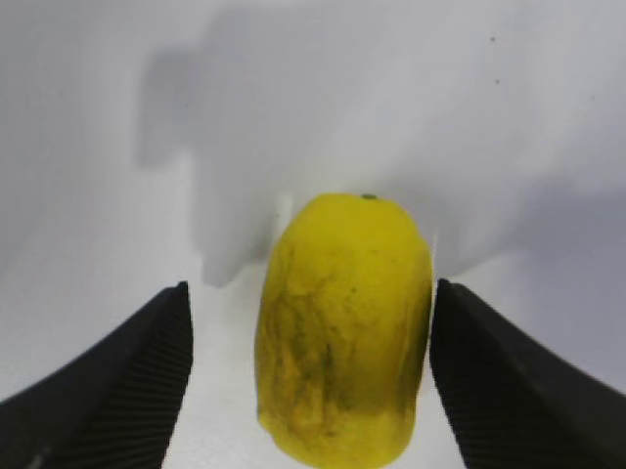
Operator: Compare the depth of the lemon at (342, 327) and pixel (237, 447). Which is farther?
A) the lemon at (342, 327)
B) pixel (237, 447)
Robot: B) pixel (237, 447)
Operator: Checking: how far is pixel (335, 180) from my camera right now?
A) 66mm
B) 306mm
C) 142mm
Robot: C) 142mm
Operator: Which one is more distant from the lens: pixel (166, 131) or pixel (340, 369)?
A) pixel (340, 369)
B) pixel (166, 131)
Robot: B) pixel (166, 131)
